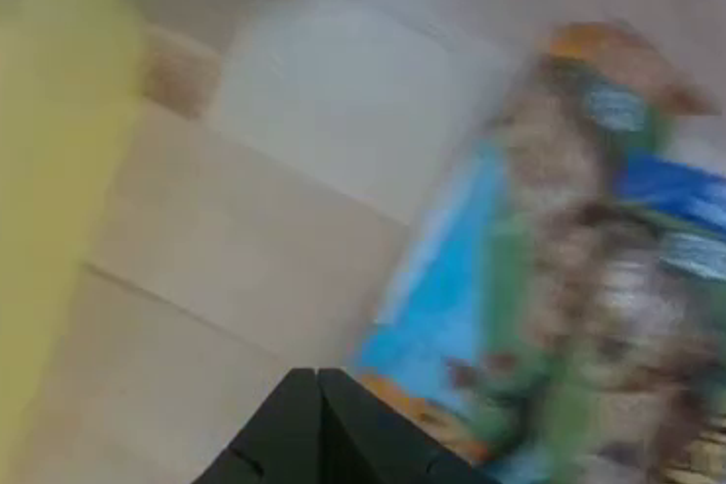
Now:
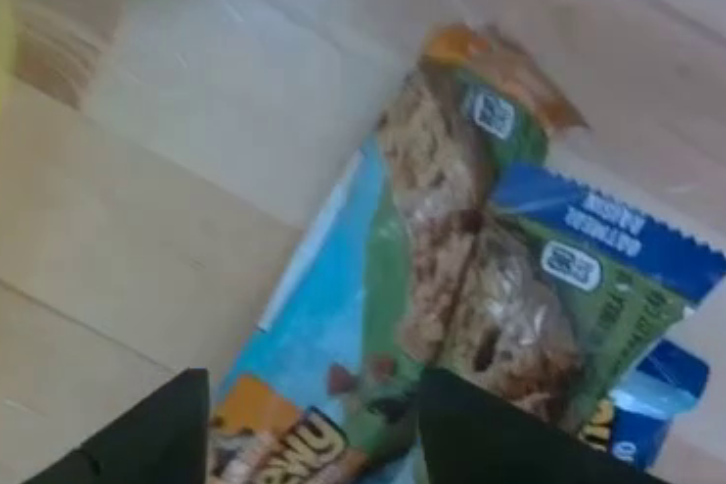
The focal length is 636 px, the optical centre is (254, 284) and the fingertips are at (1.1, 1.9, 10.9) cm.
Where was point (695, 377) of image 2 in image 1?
out of view
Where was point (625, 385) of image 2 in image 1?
out of view
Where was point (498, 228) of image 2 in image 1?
[623, 220]
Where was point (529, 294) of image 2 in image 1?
[658, 287]
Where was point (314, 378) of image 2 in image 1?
[434, 372]
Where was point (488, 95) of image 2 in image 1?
[611, 88]
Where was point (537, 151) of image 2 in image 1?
[662, 141]
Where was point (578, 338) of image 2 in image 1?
[713, 328]
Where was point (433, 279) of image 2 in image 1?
[555, 273]
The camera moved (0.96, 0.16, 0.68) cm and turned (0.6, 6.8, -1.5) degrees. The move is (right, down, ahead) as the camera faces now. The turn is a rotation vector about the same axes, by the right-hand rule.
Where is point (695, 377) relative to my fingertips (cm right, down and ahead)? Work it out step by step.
Same point in image 1: out of view, so can't triangulate
Depth by eye ≈ 13.8 cm
Right of the camera = (x - centre x) * depth / focal length = (695 - 254) * 13.8 / 636 = 9.6 cm
Down from the camera = (y - centre y) * depth / focal length = (377 - 284) * 13.8 / 636 = 2.0 cm
Offset = (right, down, depth) - fingertips = (9.6, 2.0, 13.8) - (1.1, 1.9, 10.9) = (8.5, 0.1, 2.9) cm
Is that point where the fingertips would close? no
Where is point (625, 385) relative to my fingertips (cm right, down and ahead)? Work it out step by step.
Same point in image 1: out of view, so can't triangulate
Depth by eye ≈ 13.0 cm
Right of the camera = (x - centre x) * depth / focal length = (625 - 254) * 13.0 / 636 = 7.6 cm
Down from the camera = (y - centre y) * depth / focal length = (385 - 284) * 13.0 / 636 = 2.1 cm
Offset = (right, down, depth) - fingertips = (7.6, 2.1, 13.0) - (1.1, 1.9, 10.9) = (6.5, 0.2, 2.1) cm
Is that point where the fingertips would close? no
